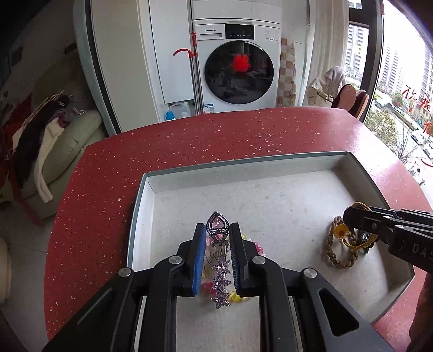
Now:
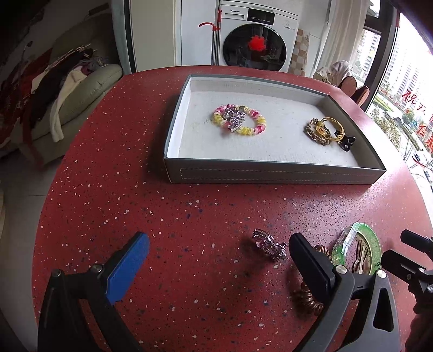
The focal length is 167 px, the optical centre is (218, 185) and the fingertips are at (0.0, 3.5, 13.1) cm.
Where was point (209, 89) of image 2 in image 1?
[178, 187]
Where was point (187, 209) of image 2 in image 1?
out of view
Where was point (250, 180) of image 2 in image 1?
out of view
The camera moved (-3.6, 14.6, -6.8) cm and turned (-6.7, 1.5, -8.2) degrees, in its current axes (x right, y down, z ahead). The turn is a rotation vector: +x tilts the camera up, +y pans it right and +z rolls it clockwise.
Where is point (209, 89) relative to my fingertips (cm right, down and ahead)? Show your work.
Match in image 1: (178, 187)
Lens distortion: too large to triangulate
Estimated depth ≈ 26.7 cm
Right of the camera ≈ -1.7 cm
Down from the camera ≈ -17.2 cm
Offset = (right, down, depth) − fingertips = (-1.7, -17.2, 26.7) − (0.0, 3.5, 13.1) = (-1.7, -20.7, 13.6) cm
Is that point where the fingertips would close? no
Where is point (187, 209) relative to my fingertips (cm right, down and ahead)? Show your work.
Match in image 1: out of view, so can't triangulate
Estimated depth ≈ 14.4 cm
Right of the camera = (x − centre x) × depth / focal length = (187 − 218) × 14.4 / 167 = -2.7 cm
Down from the camera = (y − centre y) × depth / focal length = (209 − 185) × 14.4 / 167 = 2.1 cm
Offset = (right, down, depth) − fingertips = (-2.7, 2.1, 14.4) − (0.0, 3.5, 13.1) = (-2.7, -1.4, 1.3) cm
Is that point where the fingertips would close? no
